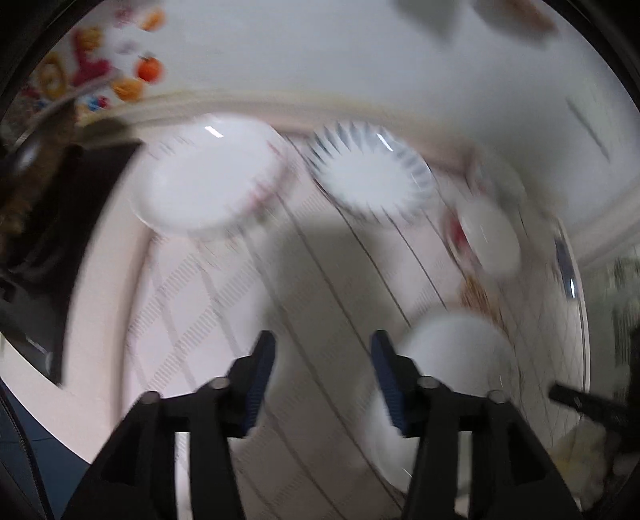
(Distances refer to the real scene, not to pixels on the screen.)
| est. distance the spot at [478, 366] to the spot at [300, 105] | 44.0cm |
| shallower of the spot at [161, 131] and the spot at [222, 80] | the spot at [222, 80] |
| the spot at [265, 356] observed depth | 9.9cm |
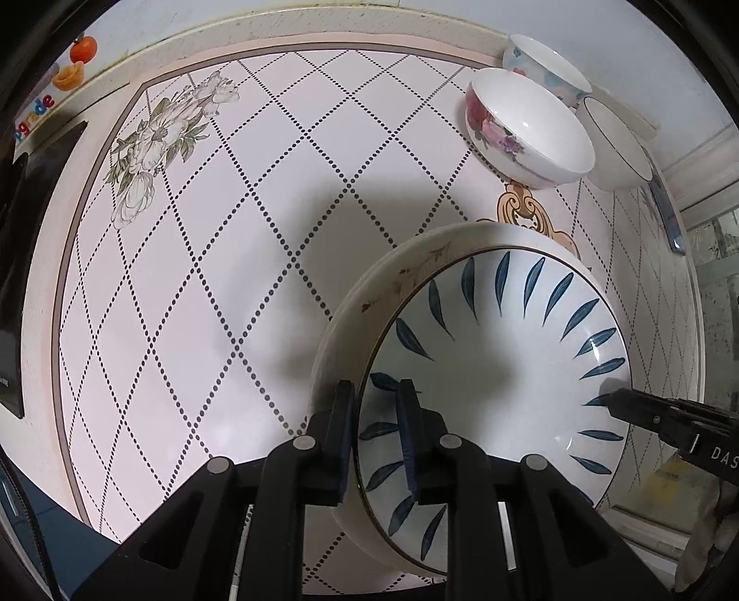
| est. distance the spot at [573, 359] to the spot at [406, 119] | 22.7cm |
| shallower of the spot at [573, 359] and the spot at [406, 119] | the spot at [573, 359] |
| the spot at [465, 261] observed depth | 13.3cm |
